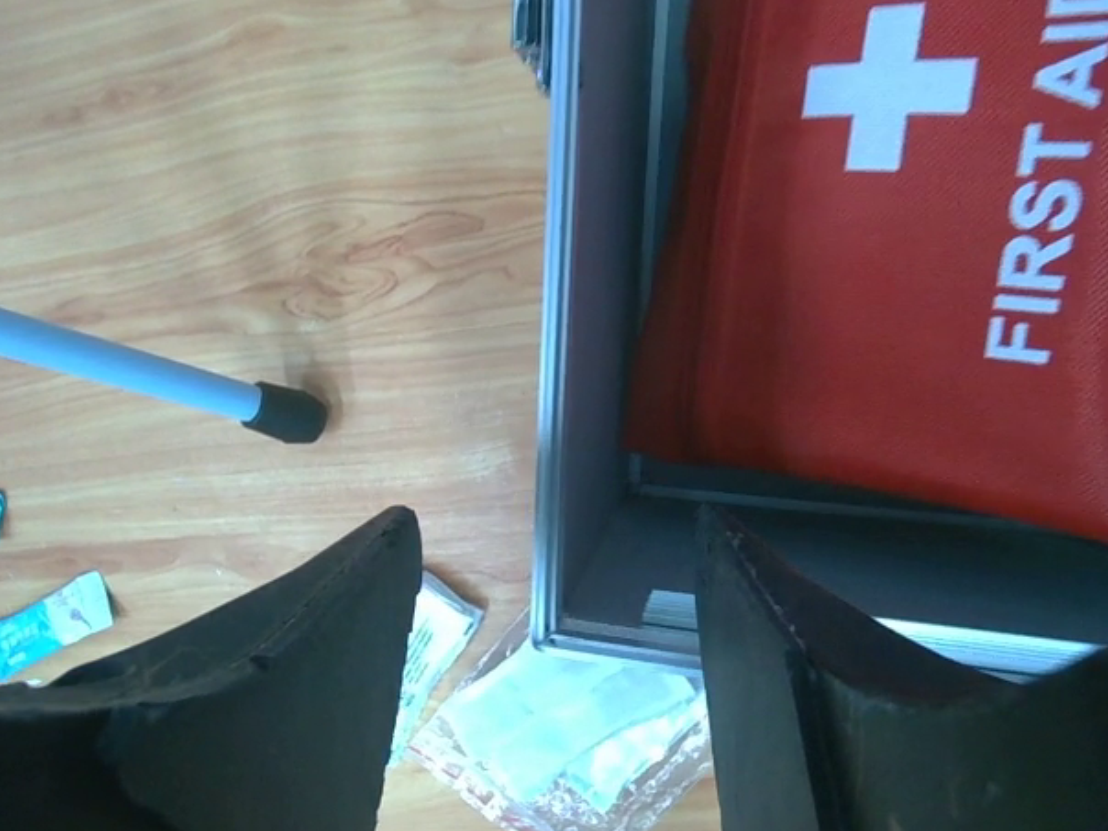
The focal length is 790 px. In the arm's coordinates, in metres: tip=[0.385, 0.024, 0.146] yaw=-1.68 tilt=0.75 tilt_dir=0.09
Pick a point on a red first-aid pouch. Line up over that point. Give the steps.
Red first-aid pouch: pixel (929, 254)
Spot straight below the gripper: (559, 513)
Gap right in the image: about 0.077 m
Gap up in the image: about 0.053 m
Image right, in the arm's axes = (cos(yaw), sin(yaw)) = (cos(-1.68), sin(-1.68)) = (-0.109, -0.994)
Image up, in the arm's axes = (-sin(yaw), cos(yaw)) = (0.994, -0.109)
Move = gap right * image right + gap up * image up = 0.077 * (-0.109, -0.994) + 0.053 * (0.994, -0.109) = (0.044, -0.082) m
Goal = tip + move = (0.385, 0.024) + (0.044, -0.082) = (0.429, -0.058) m
Distance to move = sqrt(0.044^2 + (-0.082)^2) = 0.093 m
Lined up to begin with (within 0.02 m)? 0.093 >= 0.02, so no
